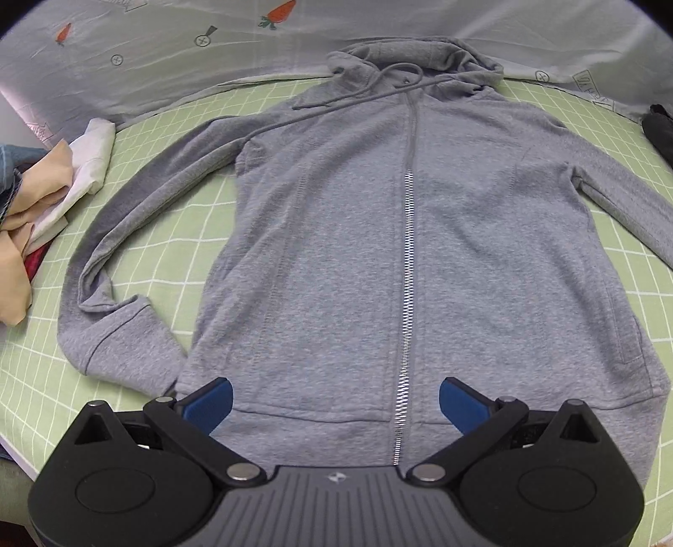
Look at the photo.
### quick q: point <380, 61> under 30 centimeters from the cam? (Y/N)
N

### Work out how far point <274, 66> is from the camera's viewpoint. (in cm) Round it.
43 centimeters

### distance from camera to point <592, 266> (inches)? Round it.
8 inches

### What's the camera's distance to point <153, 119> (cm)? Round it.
45 centimeters

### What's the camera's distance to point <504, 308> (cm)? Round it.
20 centimeters

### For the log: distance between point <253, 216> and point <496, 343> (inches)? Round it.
8 inches

